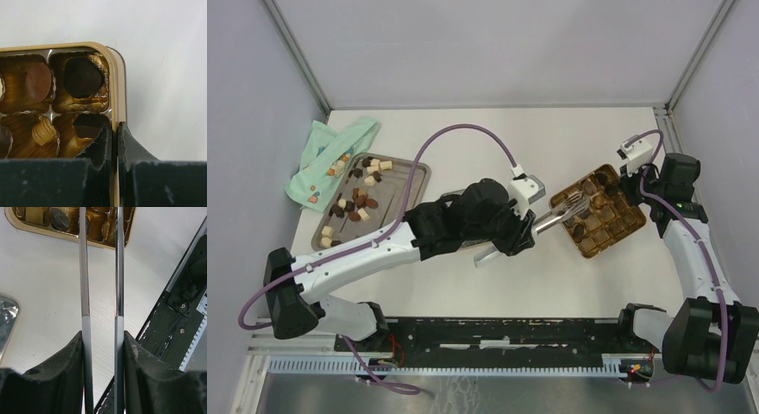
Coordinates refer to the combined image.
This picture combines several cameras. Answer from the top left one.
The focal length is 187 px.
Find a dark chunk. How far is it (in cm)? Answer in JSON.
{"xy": [83, 77], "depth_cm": 15.5}
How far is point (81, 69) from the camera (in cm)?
15.4
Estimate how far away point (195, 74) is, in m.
0.34
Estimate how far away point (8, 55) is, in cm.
14.7
